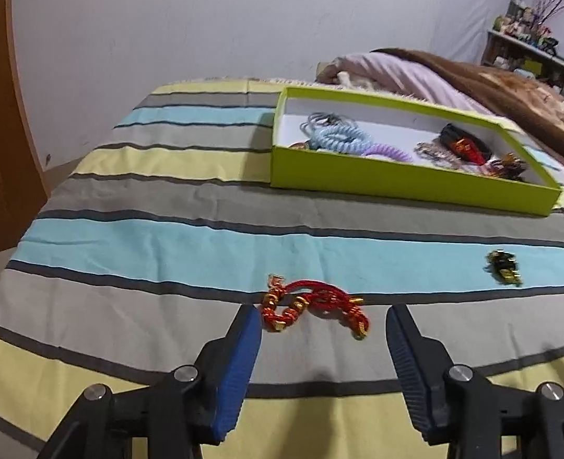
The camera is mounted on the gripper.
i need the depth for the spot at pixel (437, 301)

About 6.7 in.

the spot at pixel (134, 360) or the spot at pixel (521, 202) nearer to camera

Should be the spot at pixel (134, 360).

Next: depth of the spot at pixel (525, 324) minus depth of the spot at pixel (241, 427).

Approximately 1.4 in.

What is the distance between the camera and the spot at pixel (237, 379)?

The spot at pixel (237, 379) sits about 3.4 in away.

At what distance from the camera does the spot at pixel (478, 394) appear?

2.3 in.

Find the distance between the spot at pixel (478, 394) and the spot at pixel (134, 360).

They're about 5.7 in apart.

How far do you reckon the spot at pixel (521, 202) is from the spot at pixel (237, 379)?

Around 11.1 in, point to point.

